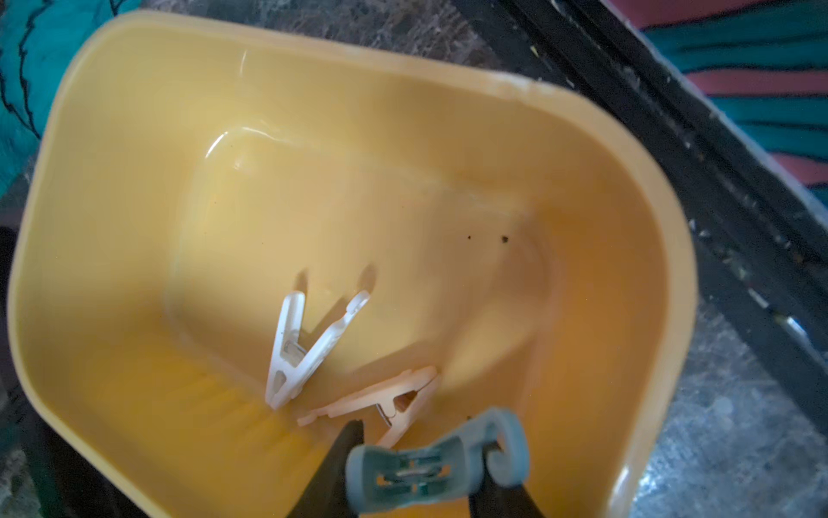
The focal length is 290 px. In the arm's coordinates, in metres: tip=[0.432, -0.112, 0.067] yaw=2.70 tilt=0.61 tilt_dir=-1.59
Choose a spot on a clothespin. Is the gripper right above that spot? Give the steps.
Clothespin: at (401, 394)
Going straight down, the gripper lands at: (412, 432)
Offset right in the picture ≈ -0.019 m
Offset up in the picture ≈ -0.004 m
Picture right, in the arm's axes = (cos(yaw), sin(yaw)) = (cos(2.70), sin(2.70)) = (-0.904, 0.427)
Picture up, in the arm's axes = (-sin(yaw), cos(yaw)) = (-0.427, -0.904)
Move = offset right × picture right + offset up × picture up = -0.019 × (-0.904, 0.427) + (-0.004) × (-0.427, -0.904) = (0.019, -0.004) m
Target = tip + move = (0.432, -0.112) + (0.019, -0.004) = (0.451, -0.116) m
Length of the move = √(0.019² + (-0.004)²) = 0.019 m
Lined up (within 0.02 m)? 0.019 < 0.02, so yes
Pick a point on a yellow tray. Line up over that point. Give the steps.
Yellow tray: at (254, 164)
Going straight down, the gripper lands at: (412, 432)
Offset right in the picture ≈ -0.110 m
Offset up in the picture ≈ 0.113 m
Picture right, in the arm's axes = (cos(yaw), sin(yaw)) = (cos(2.70), sin(2.70)) = (-0.904, 0.427)
Picture up, in the arm's axes = (-sin(yaw), cos(yaw)) = (-0.427, -0.904)
Move = offset right × picture right + offset up × picture up = -0.110 × (-0.904, 0.427) + 0.113 × (-0.427, -0.904) = (0.051, -0.149) m
Target = tip + move = (0.432, -0.112) + (0.051, -0.149) = (0.483, -0.261) m
Length of the move = √(0.051² + (-0.149)²) = 0.157 m
Lined up already (within 0.02 m)? 0.157 ≥ 0.02, so no
